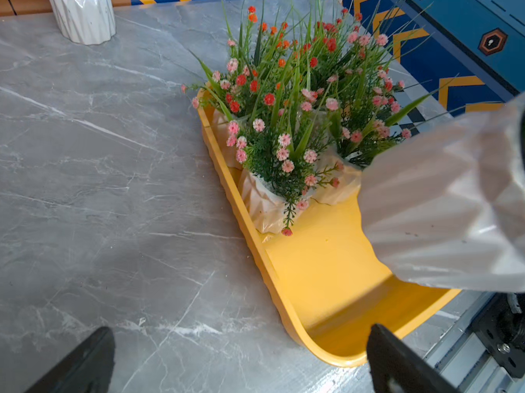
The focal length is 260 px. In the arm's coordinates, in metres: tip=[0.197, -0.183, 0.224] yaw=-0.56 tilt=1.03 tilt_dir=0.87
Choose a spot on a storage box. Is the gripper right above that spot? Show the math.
Storage box: pixel (320, 282)
Spot straight below the gripper: (196, 352)
Gap right in the image ≈ 0.152 m
Gap up in the image ≈ 0.073 m
Image right, in the arm's axes = (cos(yaw), sin(yaw)) = (cos(-0.56), sin(-0.56)) = (0.847, -0.531)
Image up, in the arm's axes = (-sin(yaw), cos(yaw)) = (0.531, 0.847)
Move = gap right × image right + gap up × image up = 0.152 × (0.847, -0.531) + 0.073 × (0.531, 0.847) = (0.168, -0.019) m
New position = tip + move = (0.197, -0.183) + (0.168, -0.019) = (0.365, -0.202) m
Distance to move = √(0.168² + (-0.019)²) = 0.169 m
Lined up (within 0.02 m)? 0.169 ≥ 0.02, so no
